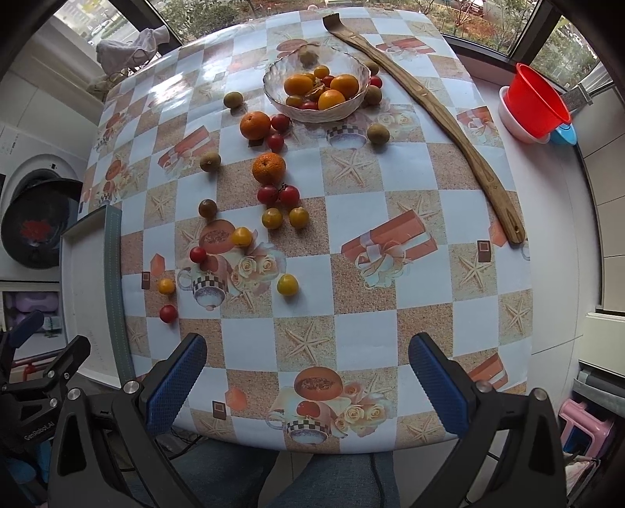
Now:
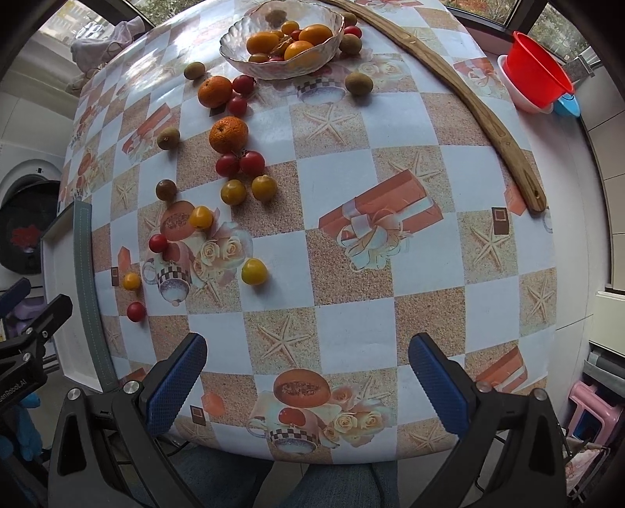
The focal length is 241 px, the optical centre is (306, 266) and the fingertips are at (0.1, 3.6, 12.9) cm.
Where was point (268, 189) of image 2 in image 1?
[303, 219]
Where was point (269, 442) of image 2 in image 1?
[285, 433]
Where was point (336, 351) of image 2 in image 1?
[349, 352]
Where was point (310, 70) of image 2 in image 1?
[339, 118]
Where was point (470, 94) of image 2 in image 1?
[467, 144]
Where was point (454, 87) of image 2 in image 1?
[455, 138]
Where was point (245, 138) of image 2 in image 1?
[283, 173]
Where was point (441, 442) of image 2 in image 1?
[434, 435]
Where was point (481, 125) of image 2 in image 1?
[474, 172]
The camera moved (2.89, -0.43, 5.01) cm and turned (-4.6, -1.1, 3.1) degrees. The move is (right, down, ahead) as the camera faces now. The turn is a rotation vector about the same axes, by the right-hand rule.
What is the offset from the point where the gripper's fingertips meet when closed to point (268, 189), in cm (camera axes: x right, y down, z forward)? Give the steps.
Match in image 1: (303, 219)
Lens distortion: small
Corrected for the turn = (303, 219) rotated by (4.6, 1.1, -3.1) degrees = (304, 199)
Shift in x = 304 − 268 = 36 px
Pixels from centre = 304 − 306 = -2 px
Depth = (focal length × move right − pixels from centre × move ahead) / shift = (241 × 2.89 − (-2) × 5.01) / 36 = (696.49 − (-10.02)) / 36 = 706.51 / 36 = 19.6 cm
Right of the camera ≈ -3.2 cm
Down from the camera ≈ -6.6 cm
From the fingertips = (right, down, depth) − fingertips = (-3.2, -6.6, 19.6) − (0.1, 3.6, 12.9) = (-3.3, -10.2, 6.7) cm
Between the fingers? no
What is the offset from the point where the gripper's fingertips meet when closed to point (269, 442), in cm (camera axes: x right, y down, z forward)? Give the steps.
Match in image 1: (285, 433)
Lens distortion: too large to triangulate
Depth ≈ 20.2 cm
Right of the camera ≈ -3.9 cm
Down from the camera ≈ 18.4 cm
From the fingertips = (right, down, depth) − fingertips = (-3.9, 18.4, 20.2) − (0.1, 3.6, 12.9) = (-4.0, 14.8, 7.3) cm
Between the fingers? no
